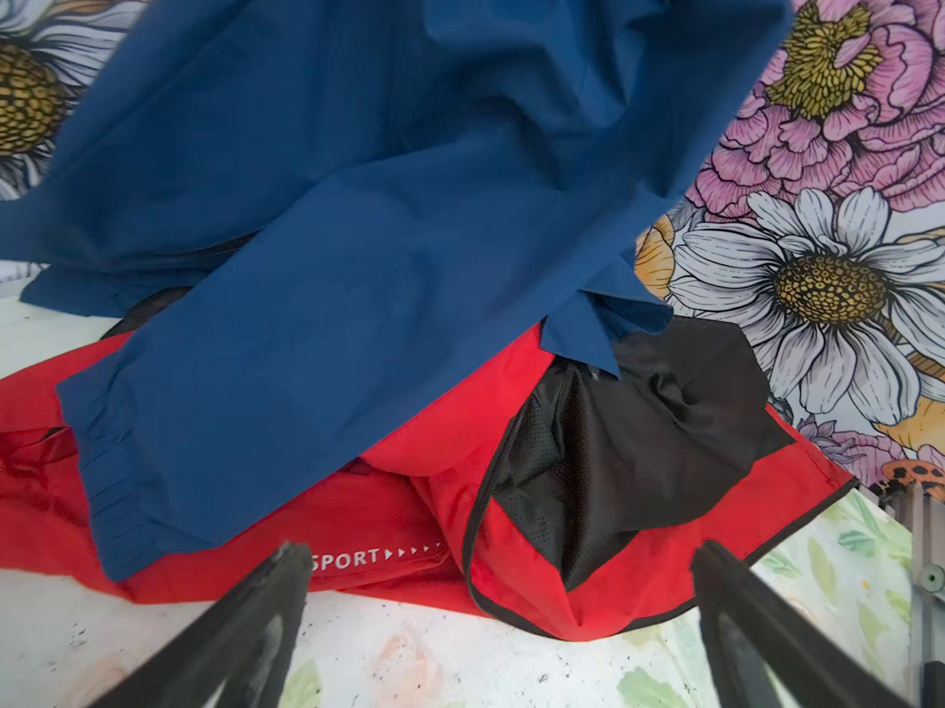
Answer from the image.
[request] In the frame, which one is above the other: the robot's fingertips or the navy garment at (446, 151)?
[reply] The navy garment at (446, 151).
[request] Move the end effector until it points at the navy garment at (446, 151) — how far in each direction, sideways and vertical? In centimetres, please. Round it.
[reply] Left by 3 cm, then up by 8 cm.
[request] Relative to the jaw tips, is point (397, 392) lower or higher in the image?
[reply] Higher.
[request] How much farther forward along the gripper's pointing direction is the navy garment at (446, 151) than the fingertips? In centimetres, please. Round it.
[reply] About 17 cm.
